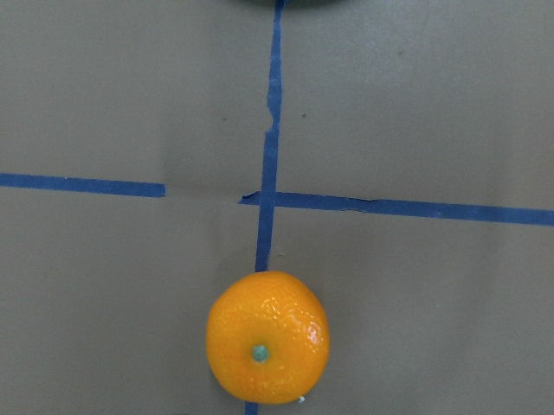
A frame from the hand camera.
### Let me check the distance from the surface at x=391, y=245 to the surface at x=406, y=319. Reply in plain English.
The surface at x=391, y=245 and the surface at x=406, y=319 are 0.049 meters apart.

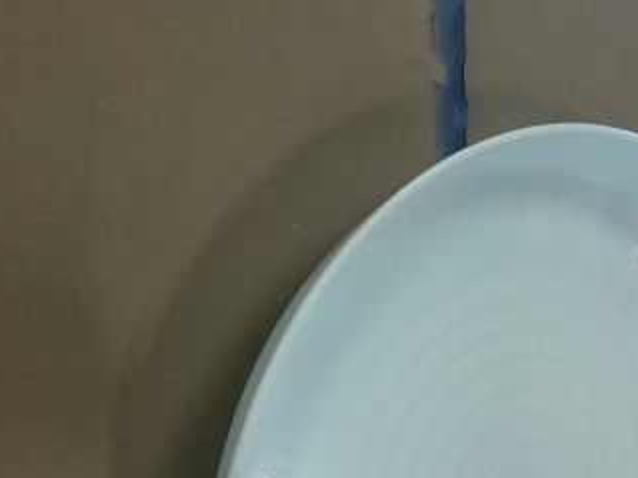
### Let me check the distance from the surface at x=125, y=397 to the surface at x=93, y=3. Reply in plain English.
The surface at x=125, y=397 and the surface at x=93, y=3 are 0.076 meters apart.

